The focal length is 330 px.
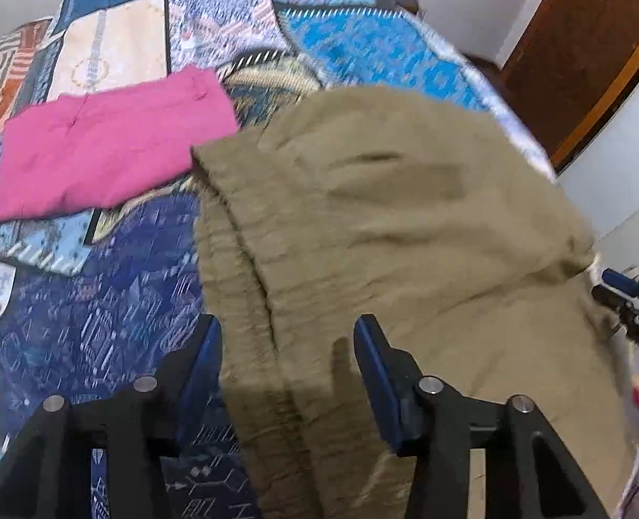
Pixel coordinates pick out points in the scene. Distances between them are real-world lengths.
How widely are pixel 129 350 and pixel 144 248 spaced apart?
61 millimetres

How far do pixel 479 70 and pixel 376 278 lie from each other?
7.594 ft

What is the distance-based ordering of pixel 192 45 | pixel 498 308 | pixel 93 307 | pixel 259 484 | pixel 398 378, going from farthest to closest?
pixel 192 45 → pixel 498 308 → pixel 93 307 → pixel 259 484 → pixel 398 378

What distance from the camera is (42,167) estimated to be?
0.705 ft

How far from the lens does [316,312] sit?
0.445ft

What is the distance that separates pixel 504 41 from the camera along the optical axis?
1615 mm

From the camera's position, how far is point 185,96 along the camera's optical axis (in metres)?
0.279

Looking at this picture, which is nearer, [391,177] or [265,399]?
[265,399]

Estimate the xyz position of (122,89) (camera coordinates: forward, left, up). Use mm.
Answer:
(284, 224, 195)

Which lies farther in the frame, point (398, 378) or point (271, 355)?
point (271, 355)

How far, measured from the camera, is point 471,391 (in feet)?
0.438

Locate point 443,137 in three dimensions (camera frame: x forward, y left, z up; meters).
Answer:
(0.244, -0.106, 0.099)

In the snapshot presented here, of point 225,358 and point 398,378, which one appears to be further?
point 225,358

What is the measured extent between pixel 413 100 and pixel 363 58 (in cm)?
14.1

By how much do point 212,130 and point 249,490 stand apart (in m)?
0.263

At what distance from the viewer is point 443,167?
219mm

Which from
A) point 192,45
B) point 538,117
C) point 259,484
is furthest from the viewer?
point 538,117

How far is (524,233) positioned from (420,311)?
11.8cm

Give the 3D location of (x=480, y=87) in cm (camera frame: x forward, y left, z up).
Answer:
(39.5, -25.1, 25.2)

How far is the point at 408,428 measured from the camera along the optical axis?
67 millimetres

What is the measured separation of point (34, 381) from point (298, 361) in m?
0.170

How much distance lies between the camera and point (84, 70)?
271 mm

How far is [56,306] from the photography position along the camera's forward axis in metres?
0.157
